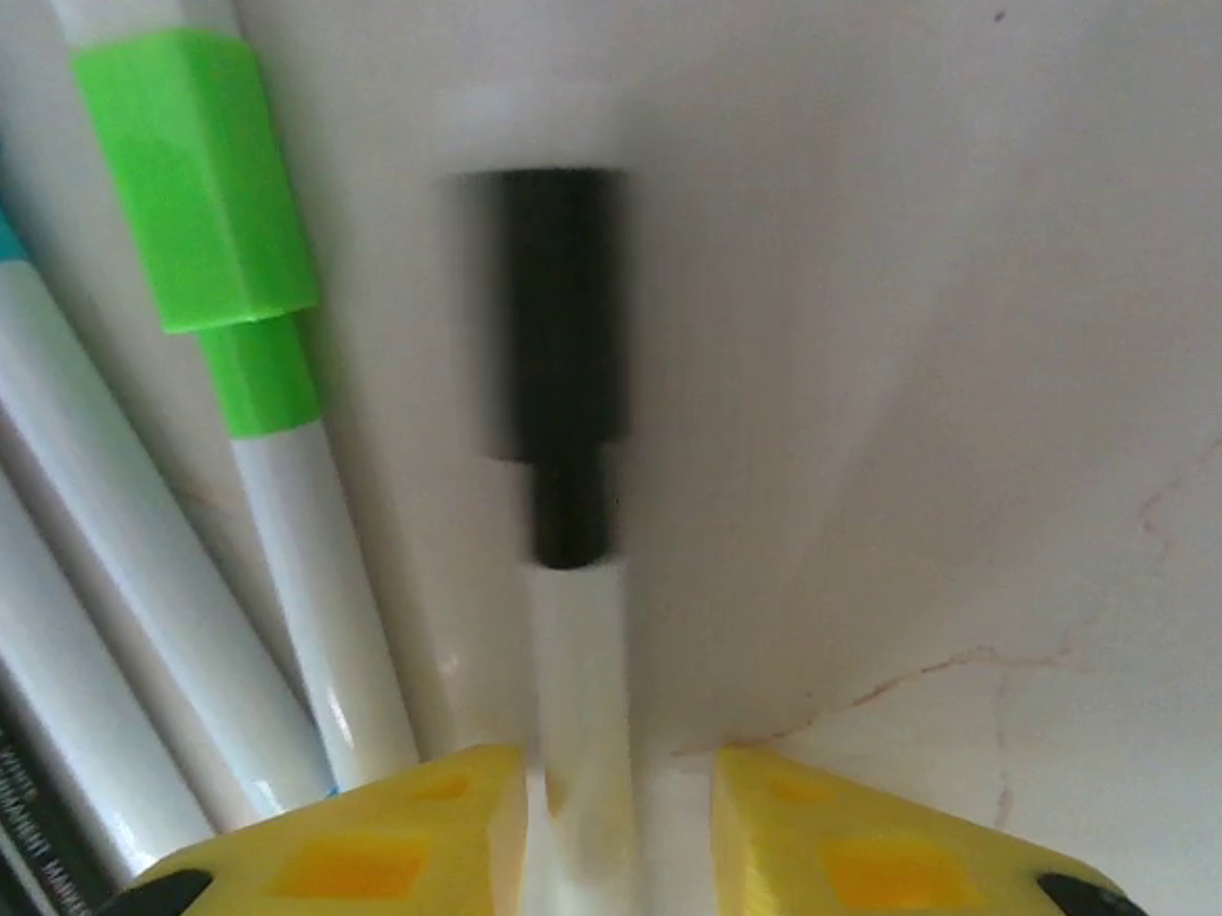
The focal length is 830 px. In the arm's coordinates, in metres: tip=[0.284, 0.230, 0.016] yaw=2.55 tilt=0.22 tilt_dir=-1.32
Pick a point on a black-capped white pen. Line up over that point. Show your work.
Black-capped white pen: at (560, 344)
Where the gripper would land: (619, 785)
Gap right in the image: about -0.004 m
Gap up in the image: about 0.050 m
Image right, in the arm's axes = (cos(yaw), sin(yaw)) = (cos(2.55), sin(2.55)) = (-0.830, 0.558)
Image up, in the arm's axes = (-sin(yaw), cos(yaw)) = (-0.558, -0.830)
Move = gap right * image right + gap up * image up = -0.004 * (-0.830, 0.558) + 0.050 * (-0.558, -0.830) = (-0.025, -0.044) m
New position = tip + move = (0.284, 0.230) + (-0.025, -0.044) = (0.259, 0.186) m
Length of the move = sqrt((-0.025)^2 + (-0.044)^2) = 0.051 m
Lined up before the move (within 0.02 m)? 0.051 >= 0.02, so no
